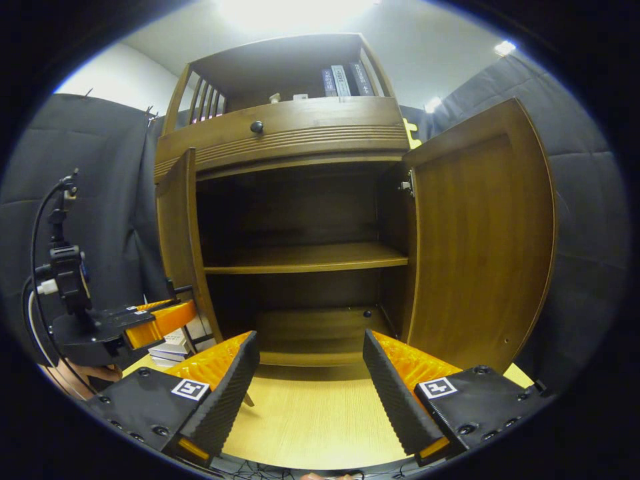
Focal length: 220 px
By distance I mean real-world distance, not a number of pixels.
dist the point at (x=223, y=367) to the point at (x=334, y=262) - 348 millimetres
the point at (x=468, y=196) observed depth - 199 millimetres
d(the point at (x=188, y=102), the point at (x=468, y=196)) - 1402 millimetres
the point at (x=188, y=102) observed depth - 805 millimetres
